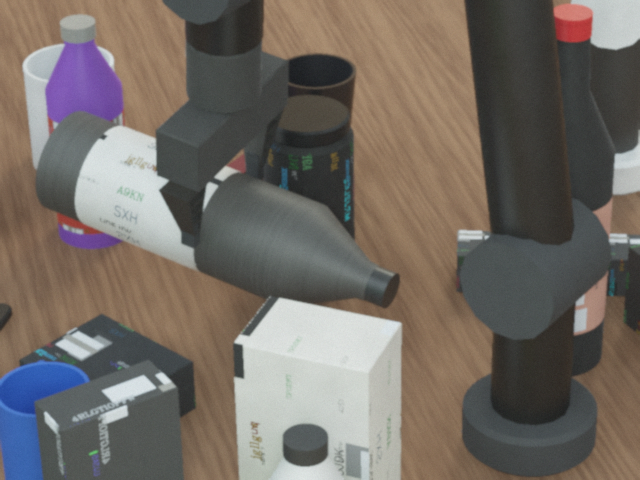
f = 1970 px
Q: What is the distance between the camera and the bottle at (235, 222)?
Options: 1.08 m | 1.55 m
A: 1.55 m
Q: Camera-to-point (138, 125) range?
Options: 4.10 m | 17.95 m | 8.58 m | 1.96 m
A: 1.96 m
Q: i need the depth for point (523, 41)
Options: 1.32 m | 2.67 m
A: 1.32 m
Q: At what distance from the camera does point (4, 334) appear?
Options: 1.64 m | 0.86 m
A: 1.64 m
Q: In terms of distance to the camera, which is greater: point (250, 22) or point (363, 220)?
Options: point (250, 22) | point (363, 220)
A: point (363, 220)
